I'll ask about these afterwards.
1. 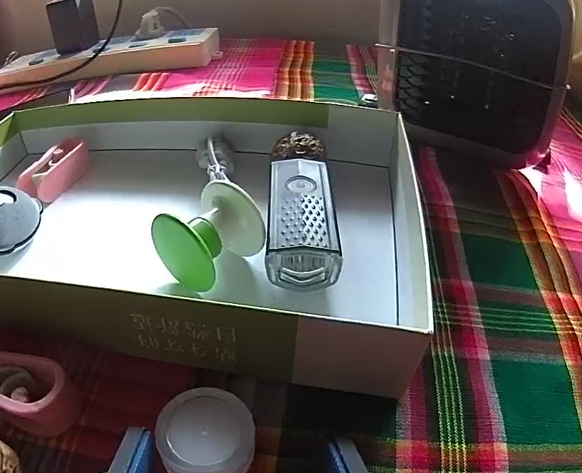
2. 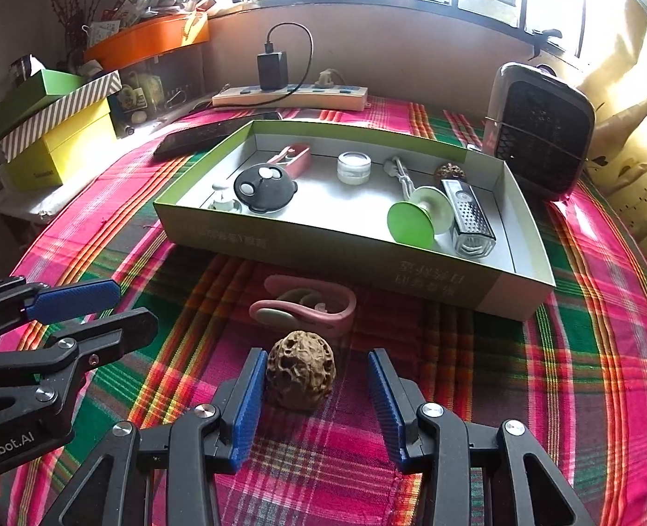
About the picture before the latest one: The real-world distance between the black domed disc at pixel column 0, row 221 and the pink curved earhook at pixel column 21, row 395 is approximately 11 centimetres.
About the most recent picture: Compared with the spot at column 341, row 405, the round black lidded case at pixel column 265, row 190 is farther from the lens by 8 centimetres.
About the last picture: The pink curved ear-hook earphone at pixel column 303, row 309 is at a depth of 13 centimetres.
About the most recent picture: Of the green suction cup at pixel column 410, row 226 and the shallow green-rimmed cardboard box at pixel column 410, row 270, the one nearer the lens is the shallow green-rimmed cardboard box.
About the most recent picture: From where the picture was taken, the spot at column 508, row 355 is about 13 centimetres away.
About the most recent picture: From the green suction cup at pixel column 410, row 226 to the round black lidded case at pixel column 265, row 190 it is 10 centimetres.
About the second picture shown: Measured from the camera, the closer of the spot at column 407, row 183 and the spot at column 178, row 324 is the spot at column 178, row 324.
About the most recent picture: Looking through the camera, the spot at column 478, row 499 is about 8 centimetres away.
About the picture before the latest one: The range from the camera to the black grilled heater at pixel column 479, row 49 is 22 centimetres.
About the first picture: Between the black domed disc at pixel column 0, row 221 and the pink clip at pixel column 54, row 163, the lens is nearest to the black domed disc.
